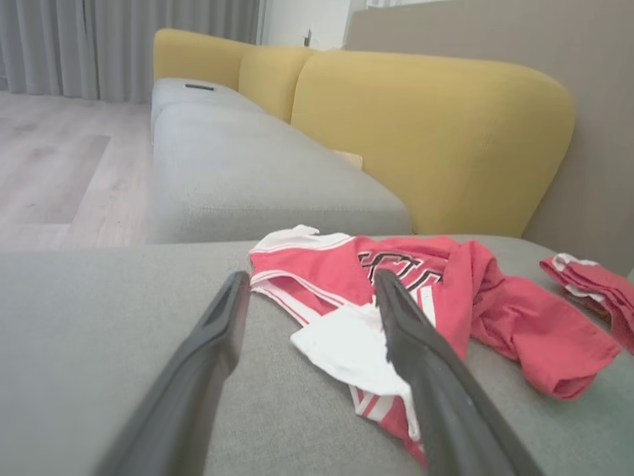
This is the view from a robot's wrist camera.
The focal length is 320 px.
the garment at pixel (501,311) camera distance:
290 millimeters
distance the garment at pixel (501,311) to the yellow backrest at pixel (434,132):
594 millimeters
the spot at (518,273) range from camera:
455 millimeters
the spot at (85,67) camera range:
2826 millimeters
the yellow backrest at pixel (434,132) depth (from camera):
780 millimeters
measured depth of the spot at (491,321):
291 millimeters
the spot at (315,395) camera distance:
214 millimeters
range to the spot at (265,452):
176 millimeters
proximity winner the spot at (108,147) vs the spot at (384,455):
The spot at (384,455)
